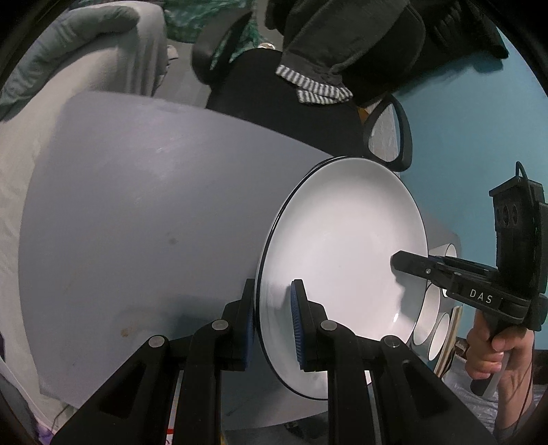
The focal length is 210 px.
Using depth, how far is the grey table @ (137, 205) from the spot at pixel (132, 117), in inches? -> Taking depth into account, the grey table @ (137, 205) and the spot at pixel (132, 117) are 3.7 inches apart.
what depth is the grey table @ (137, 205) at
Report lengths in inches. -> From the lens, the grey table @ (137, 205) is about 6.3 inches away.
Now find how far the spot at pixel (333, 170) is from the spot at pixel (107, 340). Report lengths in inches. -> Measured point to point, the spot at pixel (107, 340) and the spot at pixel (333, 170) are 9.6 inches apart.
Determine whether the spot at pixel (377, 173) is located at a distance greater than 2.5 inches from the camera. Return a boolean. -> true
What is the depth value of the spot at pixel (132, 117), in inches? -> From where the picture was taken, the spot at pixel (132, 117) is about 6.0 inches away.
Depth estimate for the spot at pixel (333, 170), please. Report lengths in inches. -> In this image, the depth of the spot at pixel (333, 170) is roughly 4.6 inches.
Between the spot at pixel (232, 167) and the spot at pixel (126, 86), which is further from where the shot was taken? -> Between the spot at pixel (126, 86) and the spot at pixel (232, 167), the more distant from the lens is the spot at pixel (126, 86).
